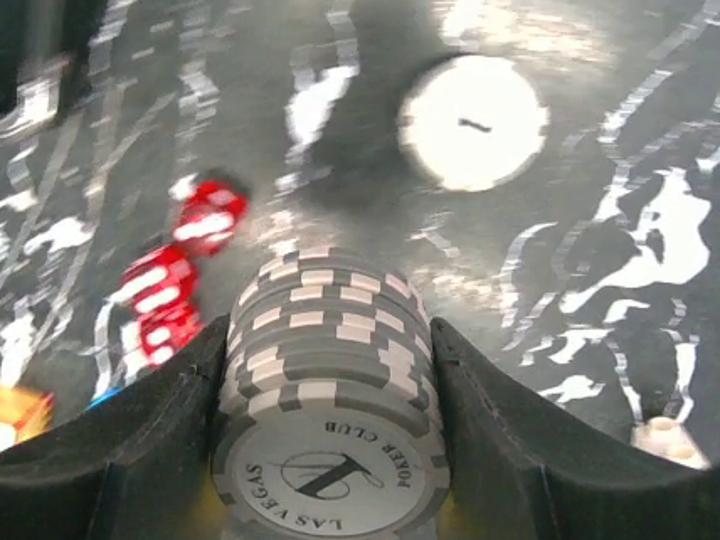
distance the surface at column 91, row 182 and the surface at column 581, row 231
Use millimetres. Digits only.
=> 166
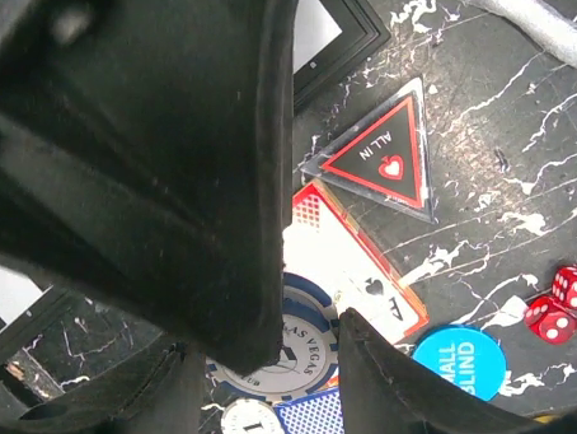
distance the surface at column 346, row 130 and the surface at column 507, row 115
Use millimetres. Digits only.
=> 76
